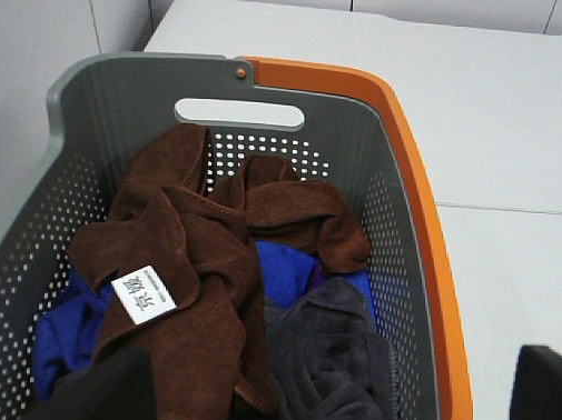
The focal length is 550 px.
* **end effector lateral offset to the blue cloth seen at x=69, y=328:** left: 178 mm
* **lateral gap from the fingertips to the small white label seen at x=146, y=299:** left: 114 mm
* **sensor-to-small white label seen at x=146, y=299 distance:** 347 mm
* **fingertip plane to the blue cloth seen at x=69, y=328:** 236 mm
